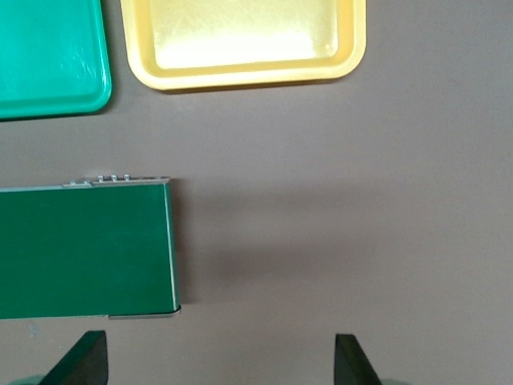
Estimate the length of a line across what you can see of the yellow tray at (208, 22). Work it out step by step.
Actual span ≈ 26.4 cm
Edges: (124, 24), (365, 24)
Apparent span = 365 − 124 = 241 px
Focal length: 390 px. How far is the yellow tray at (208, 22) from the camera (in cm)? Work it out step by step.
Distance from the camera = focal length × actual span ÷ apparent span = 390 × 26.4 ÷ 241 = 42.7 cm
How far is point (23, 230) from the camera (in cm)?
42.2
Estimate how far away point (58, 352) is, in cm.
53.2
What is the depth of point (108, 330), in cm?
52.5
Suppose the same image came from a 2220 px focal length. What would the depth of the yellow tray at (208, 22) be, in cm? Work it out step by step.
Distance from the camera = focal length × actual span ÷ apparent span = 2220 × 26.4 ÷ 241 = 243.2 cm
